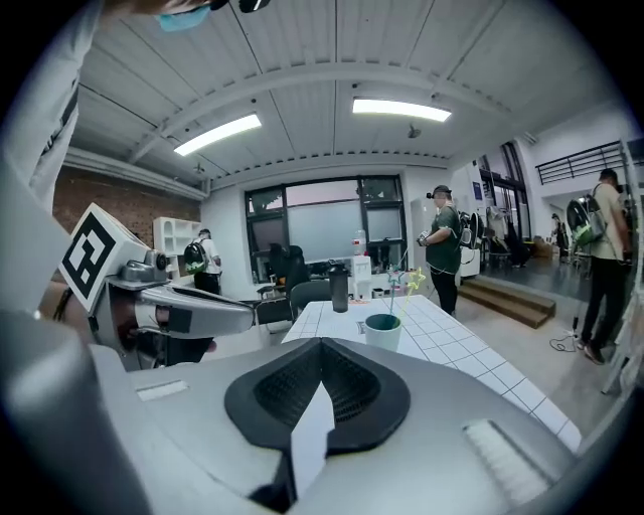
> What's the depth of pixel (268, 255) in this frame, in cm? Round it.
327 centimeters.
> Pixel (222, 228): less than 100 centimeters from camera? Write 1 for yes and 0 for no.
0
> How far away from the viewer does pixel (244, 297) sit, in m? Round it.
3.04 meters.
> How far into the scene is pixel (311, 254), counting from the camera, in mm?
3214 millimeters.
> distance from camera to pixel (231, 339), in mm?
1729 millimeters.
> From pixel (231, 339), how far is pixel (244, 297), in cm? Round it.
143 centimeters.
